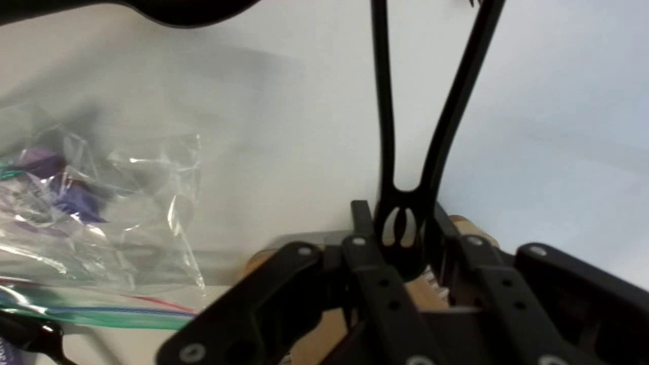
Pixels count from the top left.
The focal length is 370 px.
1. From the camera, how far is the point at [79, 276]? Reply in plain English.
About 0.257 m.
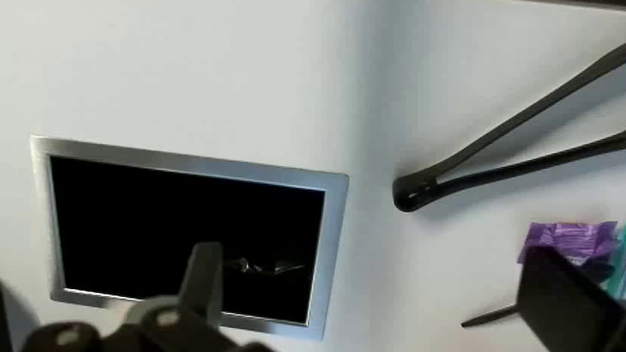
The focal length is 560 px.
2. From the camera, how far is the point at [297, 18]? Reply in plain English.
About 0.434 m.
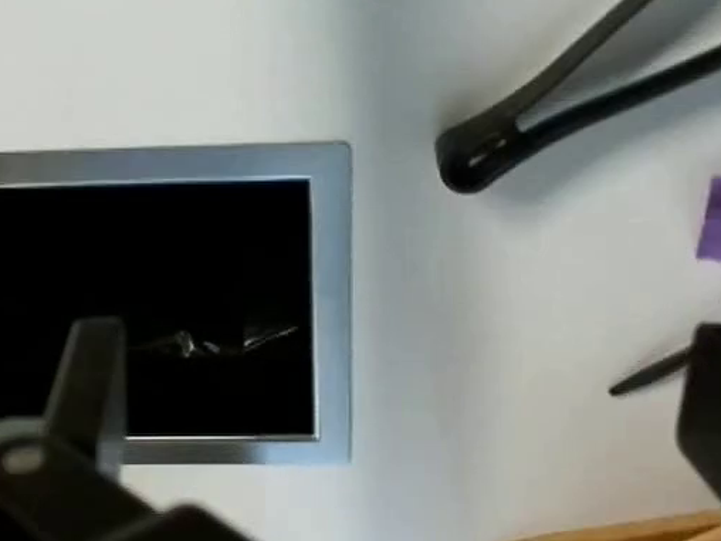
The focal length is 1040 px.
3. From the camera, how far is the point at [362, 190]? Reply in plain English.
About 0.484 m.
